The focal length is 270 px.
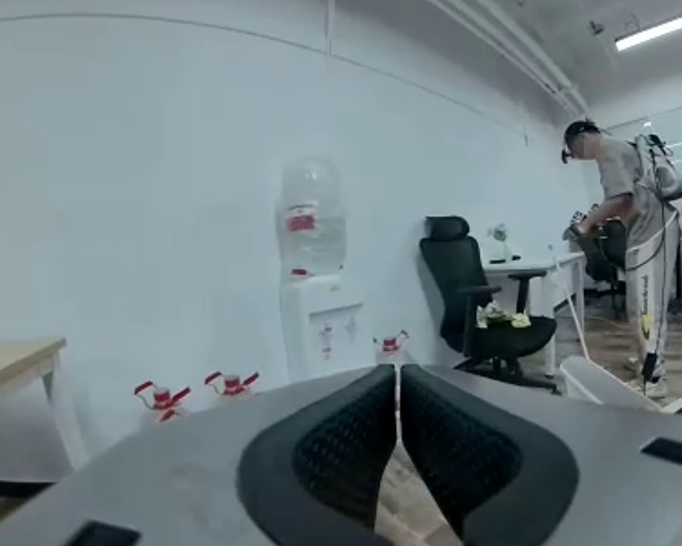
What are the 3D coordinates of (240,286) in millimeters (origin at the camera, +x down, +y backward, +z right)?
(63, -1174, -426)

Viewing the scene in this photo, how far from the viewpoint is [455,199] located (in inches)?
70.91

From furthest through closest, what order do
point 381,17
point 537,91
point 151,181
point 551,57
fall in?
point 537,91
point 551,57
point 381,17
point 151,181

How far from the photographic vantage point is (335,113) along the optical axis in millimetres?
1354

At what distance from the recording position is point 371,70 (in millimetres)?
1458

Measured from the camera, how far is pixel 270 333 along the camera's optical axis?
1.230 m

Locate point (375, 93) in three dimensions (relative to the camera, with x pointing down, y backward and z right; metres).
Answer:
(-1.112, -1.473, 0.184)

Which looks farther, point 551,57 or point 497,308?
point 551,57

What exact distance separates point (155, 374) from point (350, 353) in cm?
78.6

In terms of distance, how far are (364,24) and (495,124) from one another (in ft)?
5.172

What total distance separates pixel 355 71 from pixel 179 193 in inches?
48.02

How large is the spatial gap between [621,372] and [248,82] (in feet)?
8.840

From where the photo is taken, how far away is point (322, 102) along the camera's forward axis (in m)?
1.316

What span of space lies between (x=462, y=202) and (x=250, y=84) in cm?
158.3

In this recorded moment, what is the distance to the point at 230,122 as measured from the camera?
43.99 inches

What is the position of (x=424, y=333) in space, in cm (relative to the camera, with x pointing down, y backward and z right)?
(38.9, -164.8, 50.8)

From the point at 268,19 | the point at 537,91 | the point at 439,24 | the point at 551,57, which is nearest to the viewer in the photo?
the point at 268,19

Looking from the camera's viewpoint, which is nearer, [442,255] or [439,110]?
[442,255]

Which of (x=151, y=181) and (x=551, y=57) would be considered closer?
(x=151, y=181)

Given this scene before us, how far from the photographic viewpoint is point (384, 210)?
4.954ft

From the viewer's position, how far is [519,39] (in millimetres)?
1525

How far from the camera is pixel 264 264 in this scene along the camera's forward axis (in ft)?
3.995

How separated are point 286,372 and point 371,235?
80.8 centimetres
